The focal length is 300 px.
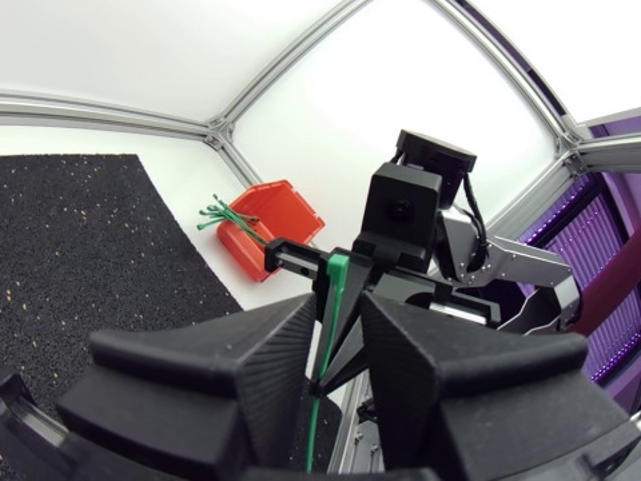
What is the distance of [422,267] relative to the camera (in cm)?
18.1

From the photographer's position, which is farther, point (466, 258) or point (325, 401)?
point (325, 401)

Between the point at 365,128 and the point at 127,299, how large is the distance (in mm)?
666

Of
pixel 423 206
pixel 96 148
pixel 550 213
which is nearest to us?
pixel 423 206

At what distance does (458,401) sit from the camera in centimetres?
3.6

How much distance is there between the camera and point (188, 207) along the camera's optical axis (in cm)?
54.4

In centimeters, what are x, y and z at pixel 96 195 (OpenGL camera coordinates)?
(-32.2, 5.6, -34.5)

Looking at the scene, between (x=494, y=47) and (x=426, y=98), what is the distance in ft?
0.83

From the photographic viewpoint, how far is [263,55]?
68.4 centimetres

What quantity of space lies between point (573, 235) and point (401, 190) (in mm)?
2903

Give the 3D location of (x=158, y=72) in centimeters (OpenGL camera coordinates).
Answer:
(-33.8, 33.2, -48.4)

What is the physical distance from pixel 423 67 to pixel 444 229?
0.63 meters

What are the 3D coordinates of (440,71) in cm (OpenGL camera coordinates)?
(31.1, 44.1, -66.0)

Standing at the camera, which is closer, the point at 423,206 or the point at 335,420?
the point at 423,206

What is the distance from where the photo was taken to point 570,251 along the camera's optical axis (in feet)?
6.79

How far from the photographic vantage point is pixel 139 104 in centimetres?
52.2

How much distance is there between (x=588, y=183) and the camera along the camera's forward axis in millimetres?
1911

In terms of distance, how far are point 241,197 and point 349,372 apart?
0.43 meters

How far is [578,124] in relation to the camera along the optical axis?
0.51 meters

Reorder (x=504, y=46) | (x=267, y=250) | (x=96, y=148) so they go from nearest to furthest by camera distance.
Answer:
(x=267, y=250) < (x=96, y=148) < (x=504, y=46)

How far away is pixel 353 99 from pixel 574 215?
8.073 feet

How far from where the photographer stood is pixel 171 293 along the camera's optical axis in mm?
369

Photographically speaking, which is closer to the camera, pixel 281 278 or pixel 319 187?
pixel 281 278
